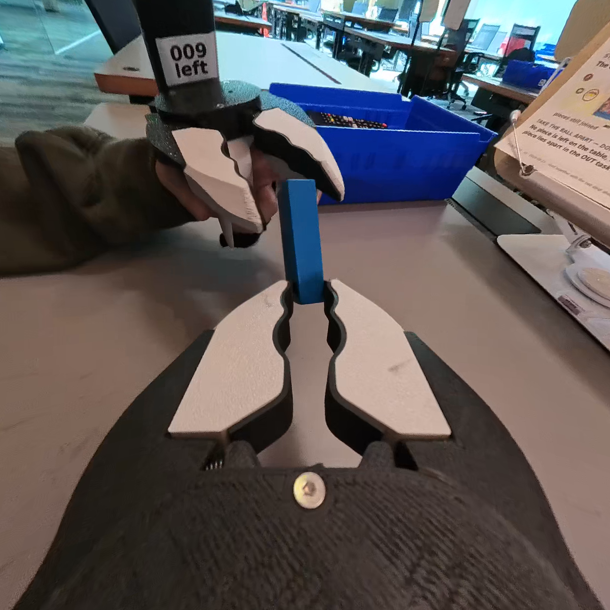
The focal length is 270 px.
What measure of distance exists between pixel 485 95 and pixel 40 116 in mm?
3440

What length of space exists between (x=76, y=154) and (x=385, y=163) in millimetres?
332

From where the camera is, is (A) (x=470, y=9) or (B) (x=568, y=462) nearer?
(B) (x=568, y=462)

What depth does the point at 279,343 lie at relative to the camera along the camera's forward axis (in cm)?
9.7

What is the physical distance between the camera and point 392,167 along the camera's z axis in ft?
1.207

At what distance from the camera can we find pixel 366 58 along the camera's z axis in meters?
3.190

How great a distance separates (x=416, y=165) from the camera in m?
0.377

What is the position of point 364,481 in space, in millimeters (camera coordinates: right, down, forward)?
(11, 33, 52)

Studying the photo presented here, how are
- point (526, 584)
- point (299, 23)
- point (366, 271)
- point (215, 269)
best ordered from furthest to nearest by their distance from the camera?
point (299, 23) → point (366, 271) → point (215, 269) → point (526, 584)

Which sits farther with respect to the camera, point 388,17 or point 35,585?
point 388,17

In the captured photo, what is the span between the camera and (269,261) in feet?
0.971

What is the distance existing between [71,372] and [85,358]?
1.2 centimetres

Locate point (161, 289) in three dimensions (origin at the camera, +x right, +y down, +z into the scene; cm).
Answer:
(-13.1, -1.5, 25.2)

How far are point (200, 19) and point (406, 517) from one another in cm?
25.9

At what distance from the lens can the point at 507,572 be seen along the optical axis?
0.041 m

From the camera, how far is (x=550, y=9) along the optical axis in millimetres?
3878

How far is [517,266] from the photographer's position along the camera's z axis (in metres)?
0.345
